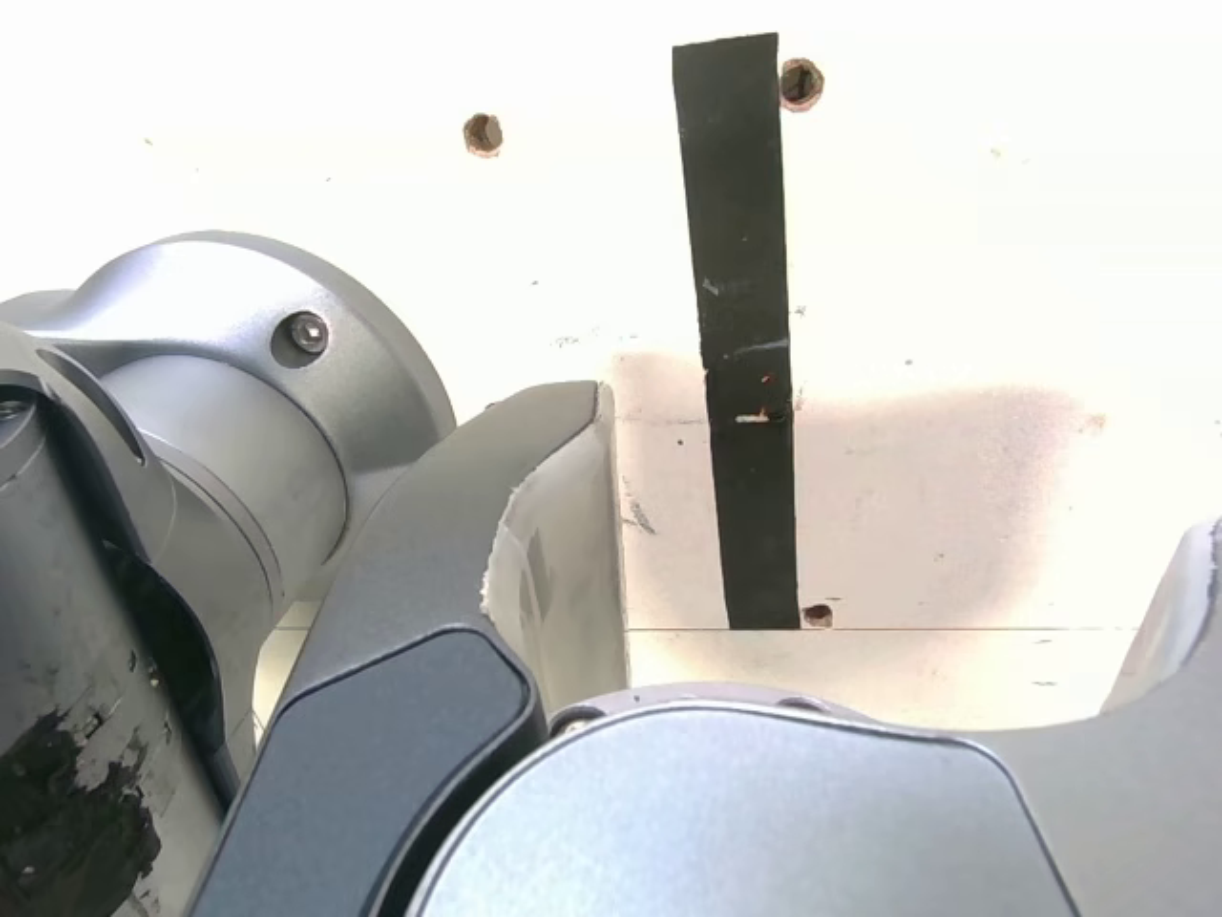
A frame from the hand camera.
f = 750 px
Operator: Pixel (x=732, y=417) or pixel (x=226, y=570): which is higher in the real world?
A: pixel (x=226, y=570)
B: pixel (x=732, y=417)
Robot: A: pixel (x=226, y=570)
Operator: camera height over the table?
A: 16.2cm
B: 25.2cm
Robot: A: 16.2cm
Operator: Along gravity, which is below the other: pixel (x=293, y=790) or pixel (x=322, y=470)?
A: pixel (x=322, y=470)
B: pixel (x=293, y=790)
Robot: A: pixel (x=322, y=470)
